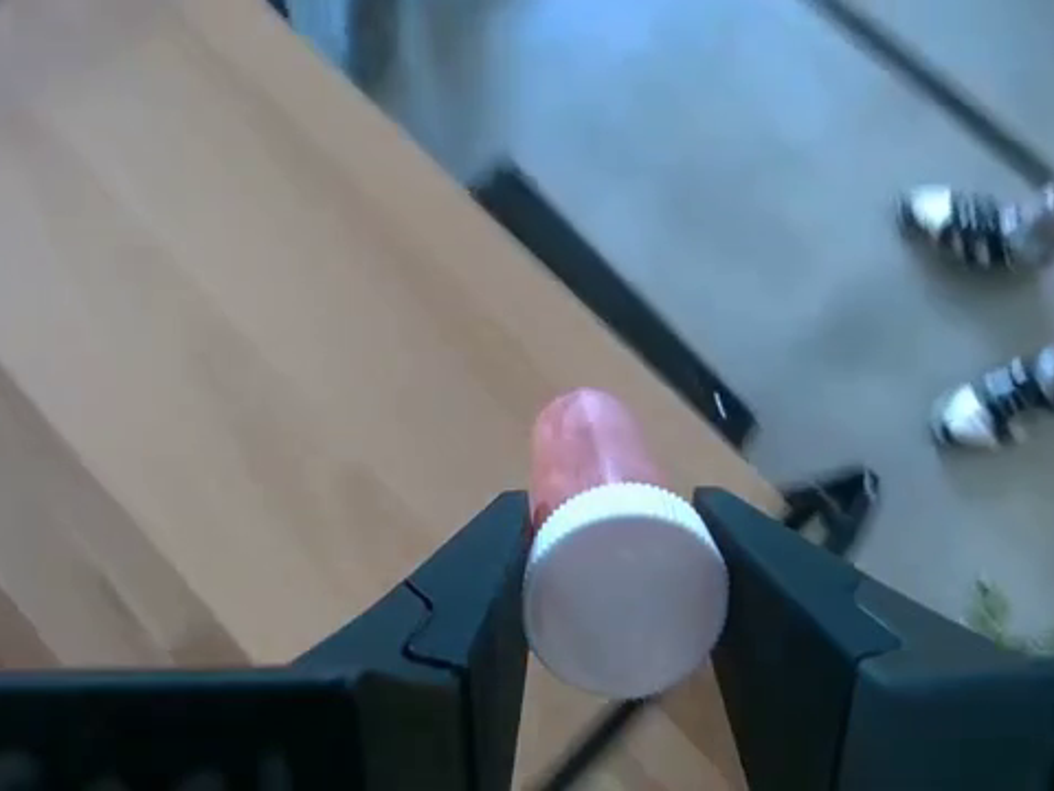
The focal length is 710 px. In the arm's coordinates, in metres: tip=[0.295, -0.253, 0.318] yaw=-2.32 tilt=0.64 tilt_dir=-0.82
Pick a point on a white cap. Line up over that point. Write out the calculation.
White cap: at (629, 574)
Spot straight below the gripper: (621, 516)
Error right in the image ≈ -0.002 m
Error up in the image ≈ -0.009 m
Image right, in the arm's axes = (cos(yaw), sin(yaw)) = (cos(-2.32), sin(-2.32)) = (-0.681, -0.732)
Image up, in the arm's axes = (-sin(yaw), cos(yaw)) = (0.732, -0.681)
Move = error right * image right + error up * image up = -0.002 * (-0.681, -0.732) + (-0.009) * (0.732, -0.681) = (-0.005, 0.008) m
Goal = tip + move = (0.295, -0.253) + (-0.005, 0.008) = (0.290, -0.245) m
Length of the move = sqrt((-0.005)^2 + 0.008^2) = 0.009 m
Lined up before the move (within 0.02 m)? 0.009 < 0.02, so yes
